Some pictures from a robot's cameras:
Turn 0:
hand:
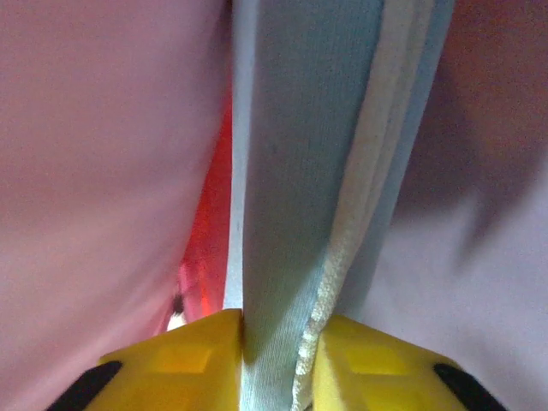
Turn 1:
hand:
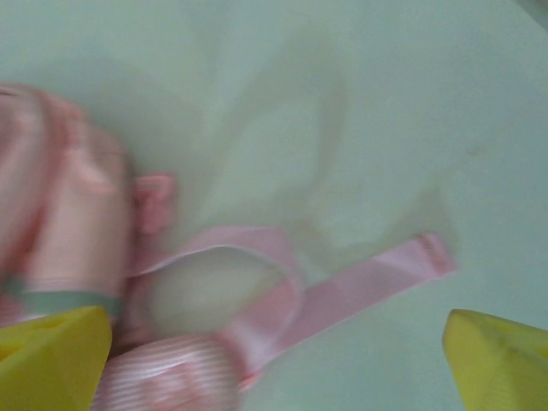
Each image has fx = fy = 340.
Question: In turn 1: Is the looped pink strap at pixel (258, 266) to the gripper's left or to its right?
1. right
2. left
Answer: 2.

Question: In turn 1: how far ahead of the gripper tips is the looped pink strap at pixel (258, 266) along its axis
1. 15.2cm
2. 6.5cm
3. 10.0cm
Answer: 3.

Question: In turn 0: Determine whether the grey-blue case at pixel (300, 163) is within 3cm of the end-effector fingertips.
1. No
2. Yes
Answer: 1.

